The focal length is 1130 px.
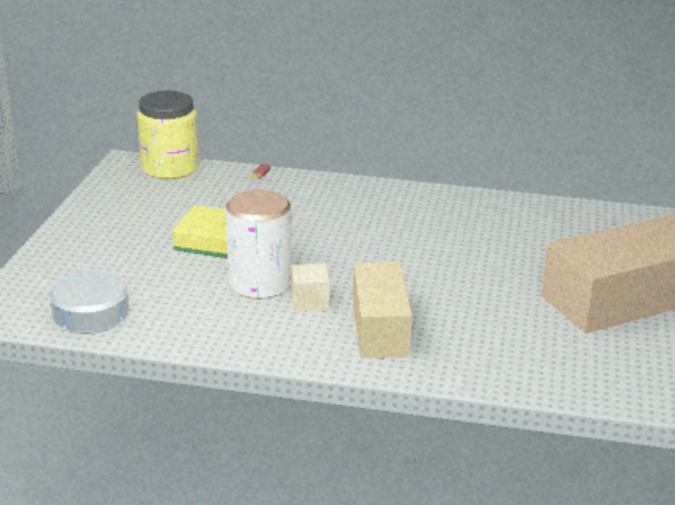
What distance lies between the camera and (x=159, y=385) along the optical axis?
229.9 cm

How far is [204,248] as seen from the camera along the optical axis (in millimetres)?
1411

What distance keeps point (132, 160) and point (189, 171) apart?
103 mm

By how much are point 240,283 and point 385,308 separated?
0.645 feet

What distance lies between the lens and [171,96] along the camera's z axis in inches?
62.68

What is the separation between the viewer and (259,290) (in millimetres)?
1319

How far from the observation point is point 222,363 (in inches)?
47.87

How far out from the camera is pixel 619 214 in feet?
5.03

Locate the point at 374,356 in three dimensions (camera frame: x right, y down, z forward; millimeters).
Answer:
(40, 113, 1226)

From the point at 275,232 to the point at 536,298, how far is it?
319 millimetres

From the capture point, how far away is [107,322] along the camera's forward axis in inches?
49.54

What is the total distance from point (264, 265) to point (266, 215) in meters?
0.06

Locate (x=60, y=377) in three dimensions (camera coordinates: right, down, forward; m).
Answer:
(-0.562, 0.253, 2.318)

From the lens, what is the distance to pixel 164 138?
1566mm

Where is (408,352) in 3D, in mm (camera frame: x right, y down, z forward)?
(77, 108, 1225)

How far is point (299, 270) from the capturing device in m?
1.31
